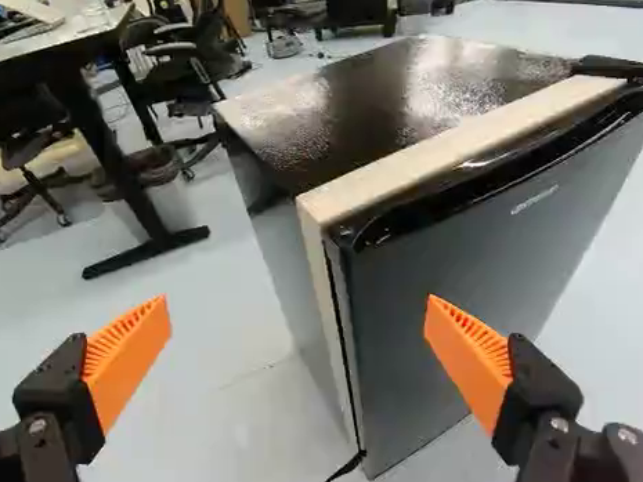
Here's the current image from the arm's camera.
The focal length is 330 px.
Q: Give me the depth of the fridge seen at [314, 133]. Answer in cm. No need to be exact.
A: roughly 41 centimetres
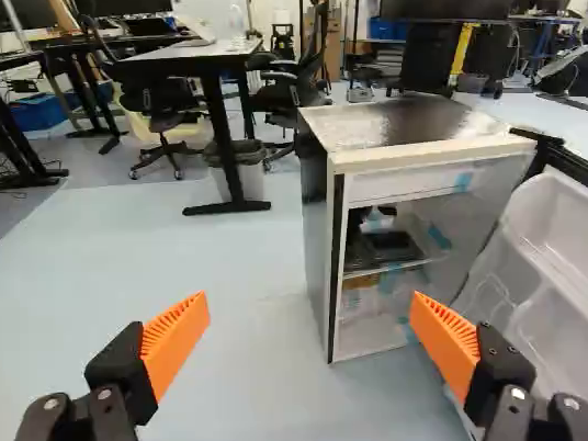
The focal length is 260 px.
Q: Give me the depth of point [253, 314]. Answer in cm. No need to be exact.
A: roughly 113 centimetres
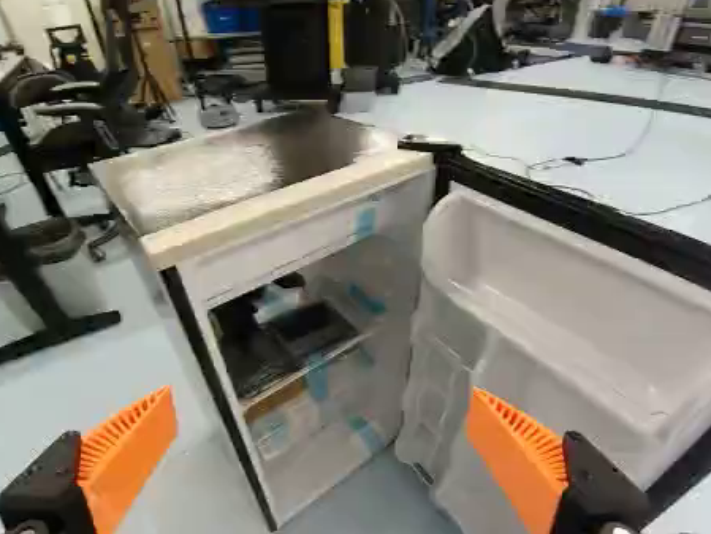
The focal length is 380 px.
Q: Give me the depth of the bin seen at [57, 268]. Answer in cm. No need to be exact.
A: roughly 131 centimetres
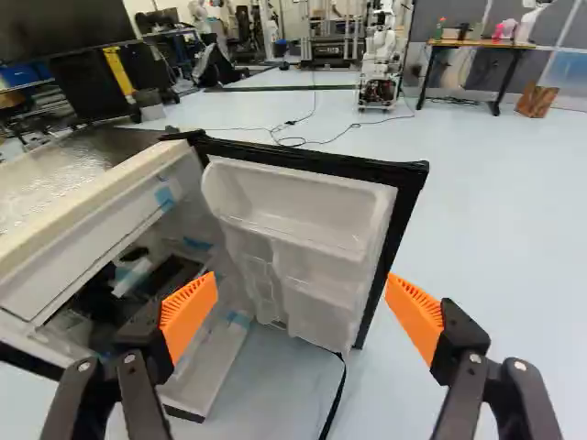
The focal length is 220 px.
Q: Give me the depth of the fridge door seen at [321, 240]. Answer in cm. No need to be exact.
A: roughly 47 centimetres
